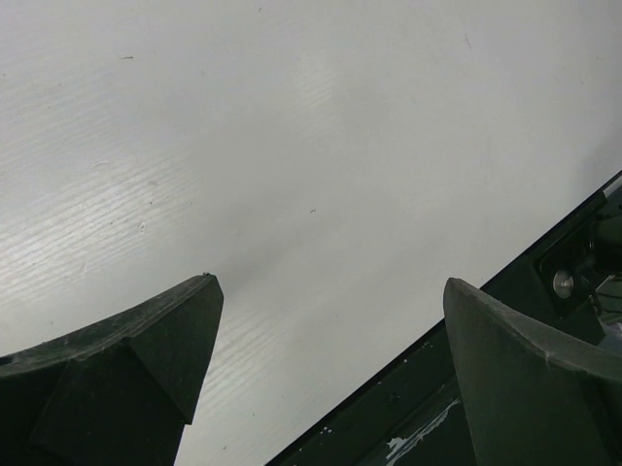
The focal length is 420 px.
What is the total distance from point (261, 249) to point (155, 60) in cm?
15.4

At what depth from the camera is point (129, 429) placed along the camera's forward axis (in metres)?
0.09

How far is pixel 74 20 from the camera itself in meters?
0.29

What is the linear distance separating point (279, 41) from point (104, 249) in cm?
20.6

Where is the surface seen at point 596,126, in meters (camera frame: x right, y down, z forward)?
(0.334, -0.125, 0.466)

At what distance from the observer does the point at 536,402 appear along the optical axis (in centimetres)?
7.2

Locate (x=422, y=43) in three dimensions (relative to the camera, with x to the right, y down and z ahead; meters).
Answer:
(0.105, -0.178, 0.389)

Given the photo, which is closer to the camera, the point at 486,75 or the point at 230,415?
the point at 230,415

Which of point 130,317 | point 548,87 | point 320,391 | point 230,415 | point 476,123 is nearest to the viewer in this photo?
point 130,317

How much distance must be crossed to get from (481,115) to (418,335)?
0.738 feet

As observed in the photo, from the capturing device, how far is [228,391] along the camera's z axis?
31.0 centimetres

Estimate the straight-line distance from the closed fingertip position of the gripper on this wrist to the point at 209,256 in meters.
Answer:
0.18

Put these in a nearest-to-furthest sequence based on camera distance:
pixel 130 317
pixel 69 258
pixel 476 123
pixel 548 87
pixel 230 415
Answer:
pixel 130 317 → pixel 69 258 → pixel 230 415 → pixel 476 123 → pixel 548 87

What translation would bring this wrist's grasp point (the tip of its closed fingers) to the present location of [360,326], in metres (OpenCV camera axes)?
(0.034, 0.060, 0.199)

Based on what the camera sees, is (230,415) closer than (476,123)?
Yes

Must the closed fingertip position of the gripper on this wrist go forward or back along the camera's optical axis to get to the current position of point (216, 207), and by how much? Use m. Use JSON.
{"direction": "forward", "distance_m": 0.167}

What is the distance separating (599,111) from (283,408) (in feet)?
1.57

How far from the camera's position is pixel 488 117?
0.41 meters

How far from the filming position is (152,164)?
0.995ft

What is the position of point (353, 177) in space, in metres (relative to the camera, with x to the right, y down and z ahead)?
(0.036, -0.047, 0.355)

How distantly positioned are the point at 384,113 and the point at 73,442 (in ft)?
1.13

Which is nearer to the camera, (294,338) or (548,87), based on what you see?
(294,338)

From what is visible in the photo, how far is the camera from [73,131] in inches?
11.36

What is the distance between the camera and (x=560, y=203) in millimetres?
437

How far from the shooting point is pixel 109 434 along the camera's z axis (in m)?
0.08

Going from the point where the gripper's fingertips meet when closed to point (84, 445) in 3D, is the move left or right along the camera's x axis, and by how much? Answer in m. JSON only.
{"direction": "left", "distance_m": 0.047}

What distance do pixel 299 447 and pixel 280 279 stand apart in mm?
131
